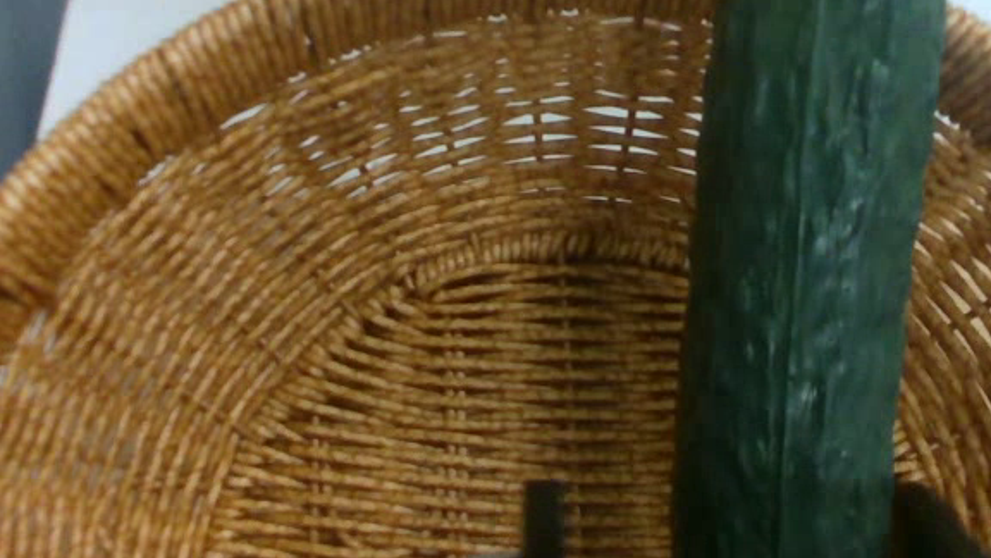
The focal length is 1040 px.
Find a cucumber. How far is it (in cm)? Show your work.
Location: (809, 309)
Edge pixels: (690, 293), (904, 313)
Size in pixels = sqrt((904 - 690)**2 + (313 - 293)**2) = 215 px
Actual size ~ 3.6 cm
Distance = focal length * actual size / size in pixels = 1040 * 3.6 / 215 = 17.4 cm
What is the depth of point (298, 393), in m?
0.259
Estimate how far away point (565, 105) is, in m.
0.246
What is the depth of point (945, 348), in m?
0.240
